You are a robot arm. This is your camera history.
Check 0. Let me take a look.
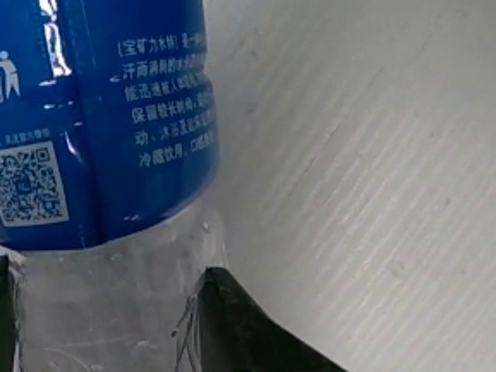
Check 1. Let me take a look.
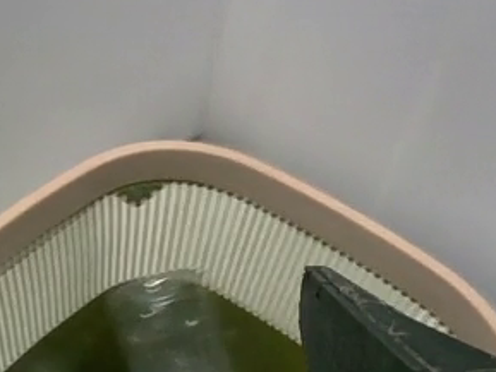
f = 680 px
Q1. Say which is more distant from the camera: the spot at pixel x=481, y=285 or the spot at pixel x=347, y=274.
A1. Looks like the spot at pixel x=481, y=285.

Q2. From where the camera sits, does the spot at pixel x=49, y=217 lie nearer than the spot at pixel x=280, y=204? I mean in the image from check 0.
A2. yes

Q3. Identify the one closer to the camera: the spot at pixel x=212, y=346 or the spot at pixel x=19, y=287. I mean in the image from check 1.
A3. That would be the spot at pixel x=19, y=287.

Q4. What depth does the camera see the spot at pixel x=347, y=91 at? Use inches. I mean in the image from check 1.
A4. About 30 inches from the camera.

